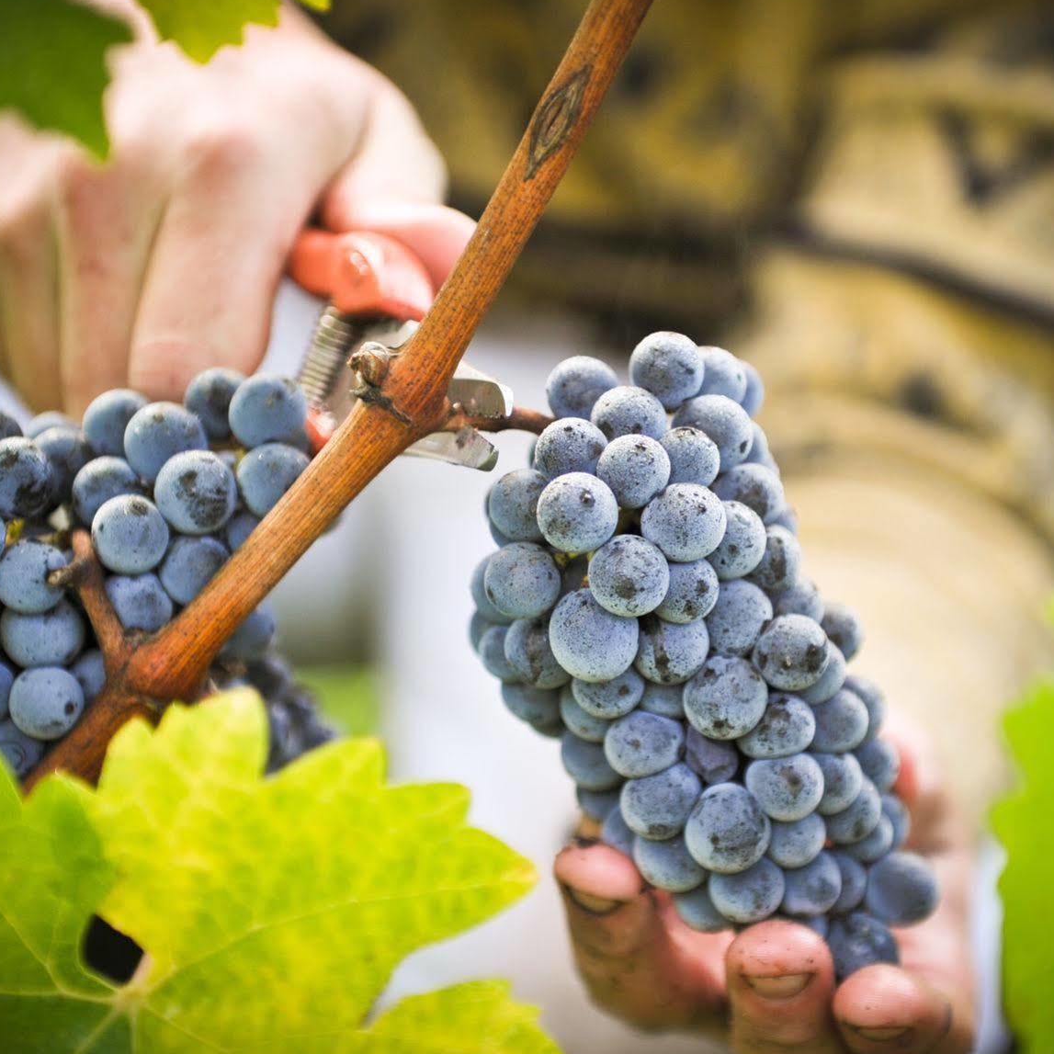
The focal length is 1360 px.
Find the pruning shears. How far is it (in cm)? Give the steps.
Position in the image: (388, 321)
Edge pixels: (301, 232), (481, 470)
Span in pixels = √((481 − 301)² + (470 − 232)²) = 298 px
Real span ≈ 5.7 cm
Distance from the camera = focal length × real span / span in pixels = 1360 × 5.7 / 298 = 26.0 cm
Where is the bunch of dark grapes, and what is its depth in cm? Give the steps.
Position in the image: (697, 657)
Edge pixels: (559, 365), (840, 971)
Span in pixels = √((840 − 559)² + (971 − 365)²) = 668 px
Real span ≈ 11.1 cm
Distance from the camera = focal length × real span / span in pixels = 1360 × 11.1 / 668 = 22.6 cm
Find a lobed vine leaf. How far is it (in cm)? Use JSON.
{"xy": [217, 979], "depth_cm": 19.5}
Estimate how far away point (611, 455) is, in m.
0.212
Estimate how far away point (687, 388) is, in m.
0.226
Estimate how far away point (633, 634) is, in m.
0.216
